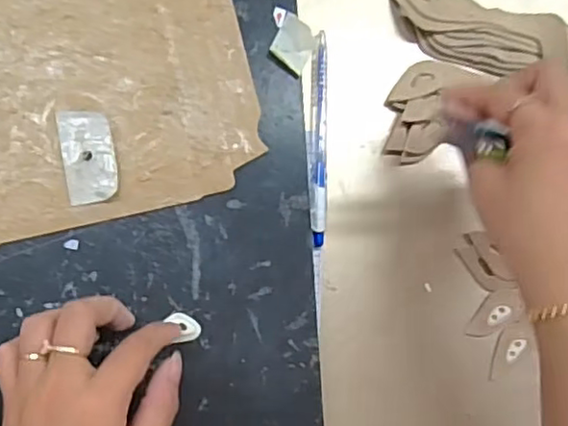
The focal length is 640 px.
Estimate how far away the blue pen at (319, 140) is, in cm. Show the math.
Edges: (319, 34), (317, 248)
Actual size parallel to the image plane ≈ 13.9 cm
Size in the image = √((319 - 317)² + (248 - 34)²) = 214 px
Depth = focal length · actual size / size in the image = 640 · 13.9 / 214 = 41.6 cm
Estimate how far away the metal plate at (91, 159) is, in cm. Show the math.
Edges: (81, 111), (96, 204)
Actual size parallel to the image plane ≈ 5.4 cm
Size in the image = √((96 - 81)² + (204 - 111)²) = 94 px
Depth = focal length · actual size / size in the image = 640 · 5.4 / 94 = 36.8 cm
